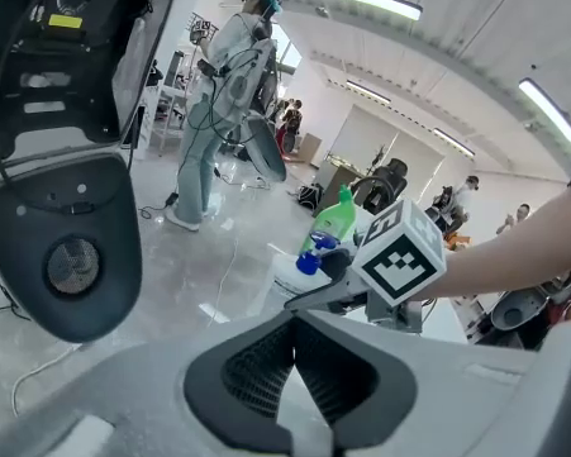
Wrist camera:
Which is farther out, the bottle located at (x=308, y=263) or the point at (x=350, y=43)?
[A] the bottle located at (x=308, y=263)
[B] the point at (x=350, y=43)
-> B
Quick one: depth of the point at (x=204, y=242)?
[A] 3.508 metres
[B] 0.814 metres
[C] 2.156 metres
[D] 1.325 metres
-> D
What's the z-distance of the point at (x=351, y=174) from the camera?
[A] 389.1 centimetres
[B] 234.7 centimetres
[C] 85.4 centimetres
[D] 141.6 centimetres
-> B
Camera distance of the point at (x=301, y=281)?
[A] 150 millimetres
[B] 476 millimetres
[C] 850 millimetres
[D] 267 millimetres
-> D
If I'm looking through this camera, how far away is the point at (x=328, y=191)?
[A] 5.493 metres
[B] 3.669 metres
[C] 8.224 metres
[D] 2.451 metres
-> D
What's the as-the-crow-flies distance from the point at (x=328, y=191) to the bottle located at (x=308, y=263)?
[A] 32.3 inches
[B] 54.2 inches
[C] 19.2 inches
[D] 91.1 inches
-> D
